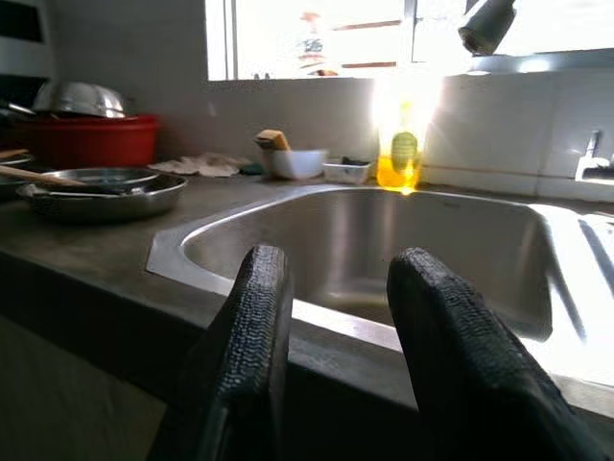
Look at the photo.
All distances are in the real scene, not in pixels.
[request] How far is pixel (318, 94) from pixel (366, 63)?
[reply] The distance is about 13.4cm.
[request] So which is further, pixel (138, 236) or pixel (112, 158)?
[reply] The farther one is pixel (112, 158).
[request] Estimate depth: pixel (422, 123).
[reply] Estimated at 65.4cm.
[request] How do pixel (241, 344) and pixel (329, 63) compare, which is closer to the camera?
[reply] Pixel (241, 344) is nearer the lens.
